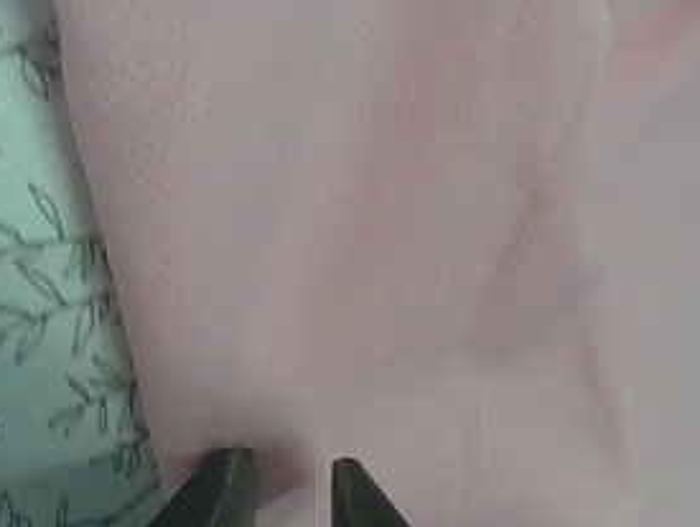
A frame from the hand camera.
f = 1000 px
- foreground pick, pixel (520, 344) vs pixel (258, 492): Pixel (258, 492)
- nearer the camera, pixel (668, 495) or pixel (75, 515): Pixel (75, 515)
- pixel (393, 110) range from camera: 149 mm
